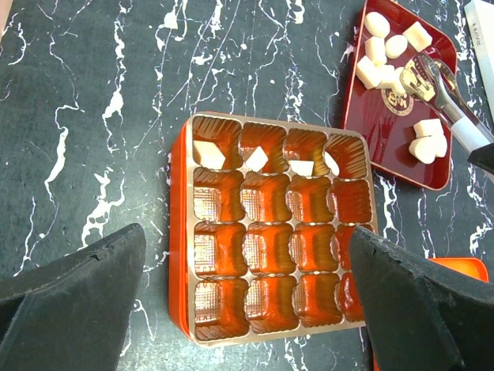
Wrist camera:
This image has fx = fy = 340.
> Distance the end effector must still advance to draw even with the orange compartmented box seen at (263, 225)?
8.8 cm in the pointing direction.
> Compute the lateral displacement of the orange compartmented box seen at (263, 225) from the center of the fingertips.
Maybe 1.3 cm to the right.
